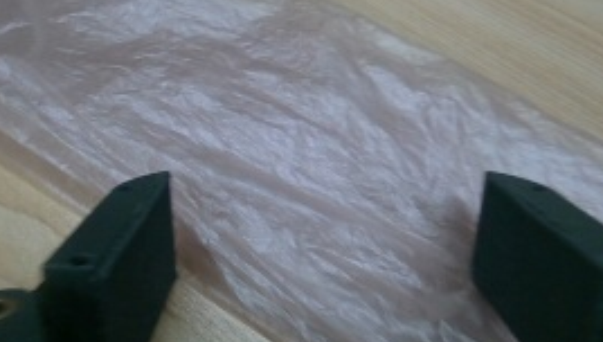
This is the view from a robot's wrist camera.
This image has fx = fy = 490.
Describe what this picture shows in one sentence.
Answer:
A thin, wrinkled, translucent pinkish plastic bag or sheet lies flat on a light wooden surface, with two dark gripper fingers in the lower corners.
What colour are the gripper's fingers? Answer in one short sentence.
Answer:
The gripper's fingers are black.
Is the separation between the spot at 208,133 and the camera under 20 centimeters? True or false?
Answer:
True
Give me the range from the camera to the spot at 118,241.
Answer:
Roughly 6.9 centimeters
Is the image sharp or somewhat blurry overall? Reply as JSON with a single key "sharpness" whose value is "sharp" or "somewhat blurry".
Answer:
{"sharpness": "somewhat blurry"}
